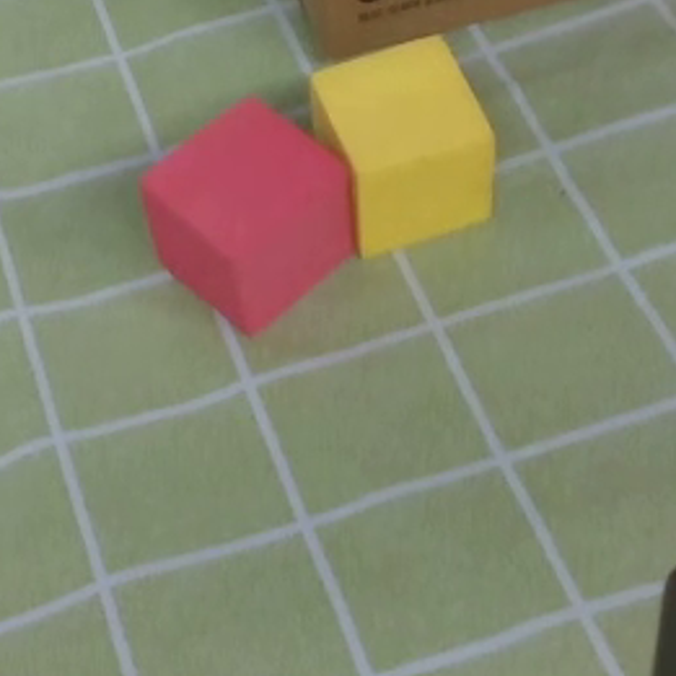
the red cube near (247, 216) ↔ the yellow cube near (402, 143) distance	45 mm
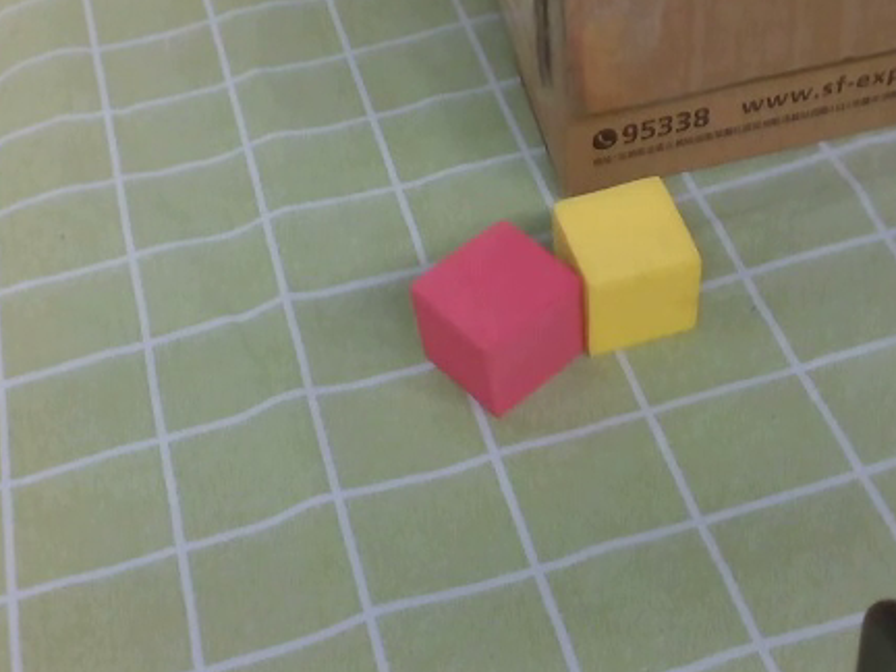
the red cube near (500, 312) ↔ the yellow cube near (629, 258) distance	45 mm
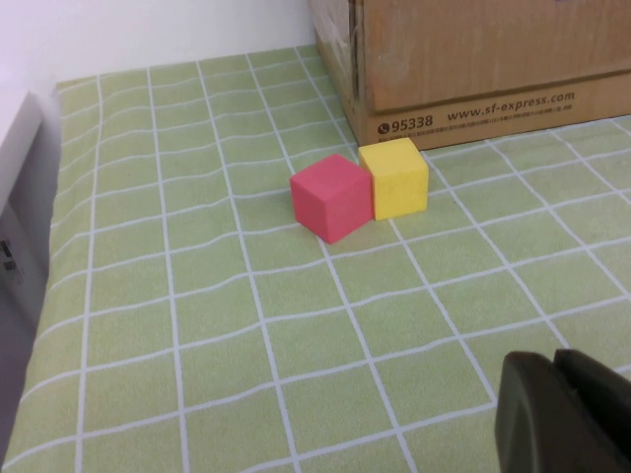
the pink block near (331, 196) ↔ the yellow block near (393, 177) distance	46 mm
